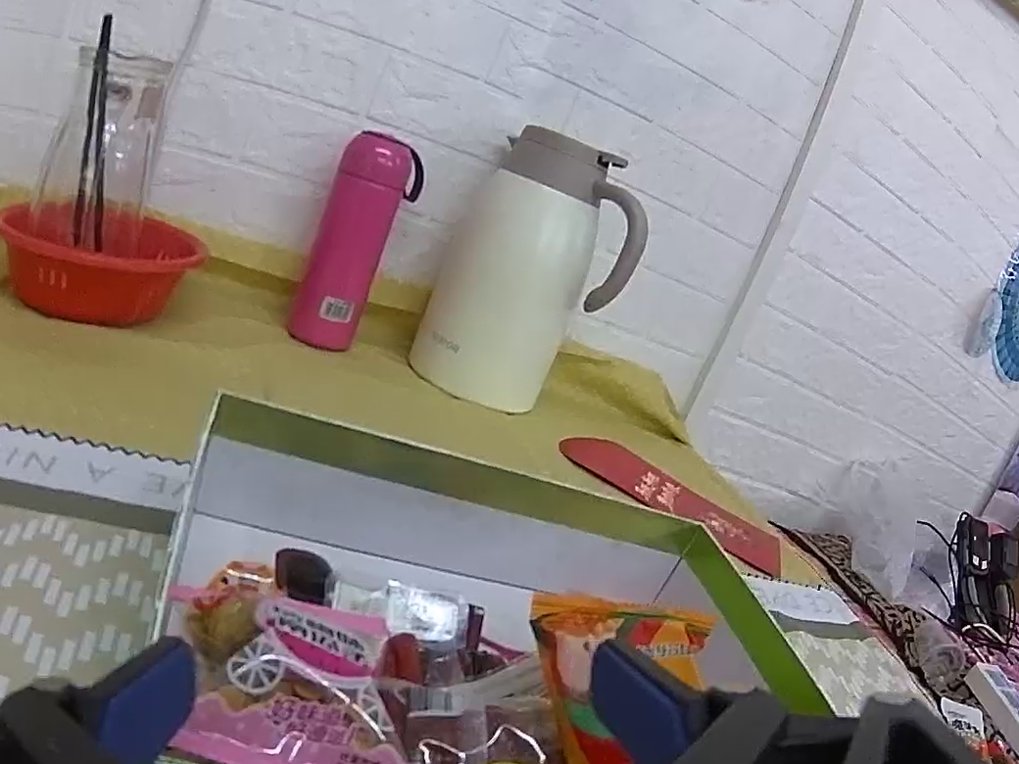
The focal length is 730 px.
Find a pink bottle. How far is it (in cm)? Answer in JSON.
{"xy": [376, 170], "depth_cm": 59.5}
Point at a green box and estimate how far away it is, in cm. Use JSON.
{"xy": [376, 502], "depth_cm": 36.5}
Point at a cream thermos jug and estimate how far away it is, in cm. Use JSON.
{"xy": [512, 277], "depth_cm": 62.7}
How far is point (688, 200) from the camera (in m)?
0.735
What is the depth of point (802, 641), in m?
0.477
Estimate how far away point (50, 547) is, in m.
0.298
